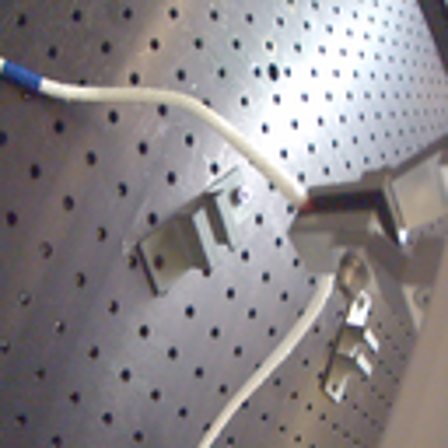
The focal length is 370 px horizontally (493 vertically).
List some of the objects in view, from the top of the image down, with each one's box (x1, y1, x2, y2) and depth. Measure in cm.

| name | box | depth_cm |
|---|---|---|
| metal bracket | [140, 168, 248, 294] | 23.1 |
| metal bracket | [326, 290, 378, 402] | 33.0 |

